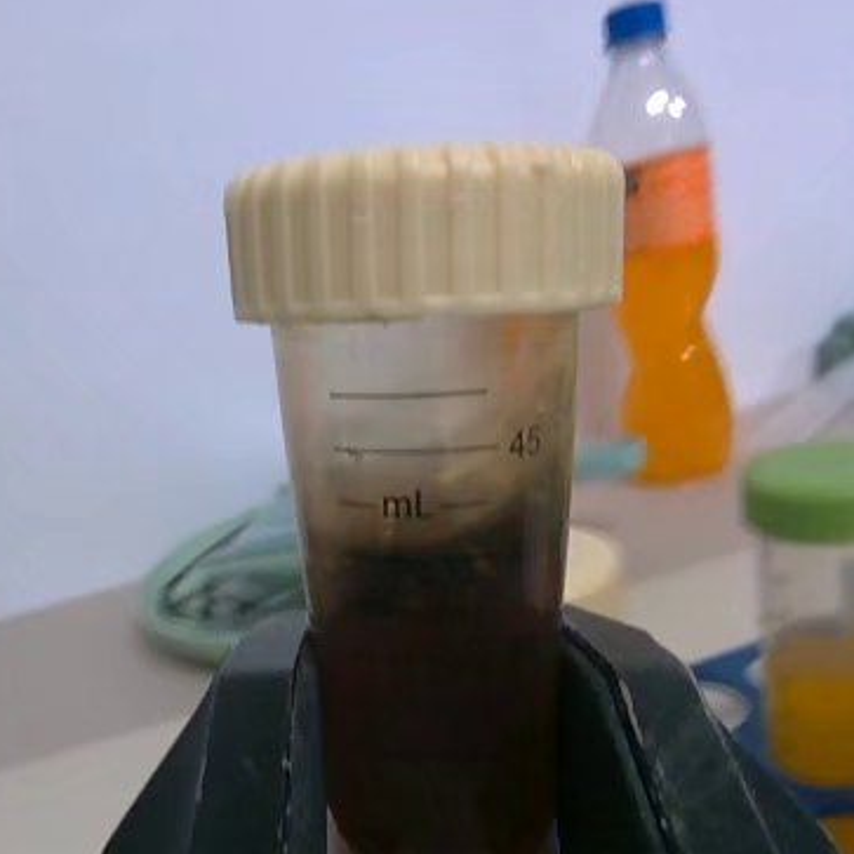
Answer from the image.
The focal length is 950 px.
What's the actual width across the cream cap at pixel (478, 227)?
12 mm.
